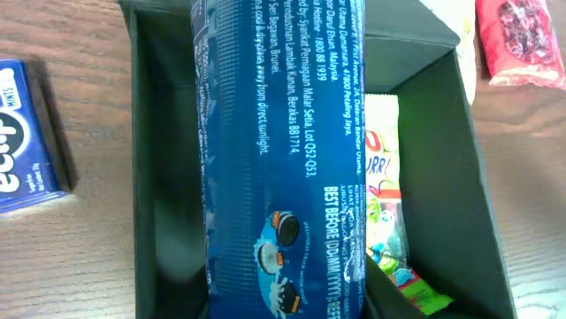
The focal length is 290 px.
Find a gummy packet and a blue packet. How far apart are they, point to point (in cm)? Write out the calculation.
Gummy packet: pixel (386, 247), depth ~ 21.7 cm
Blue packet: pixel (279, 47), depth ~ 6.2 cm
Gap in the image plane ~ 11.9 cm
Depth gap = 21.7 - 6.2 = 15.5 cm
Straight-line distance = sqrt(gap in the image plane**2 + depth gap**2) = sqrt(11.9**2 + 15.5**2) = 19.5 cm
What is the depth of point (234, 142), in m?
0.064
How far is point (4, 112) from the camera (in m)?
0.147
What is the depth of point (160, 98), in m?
0.192
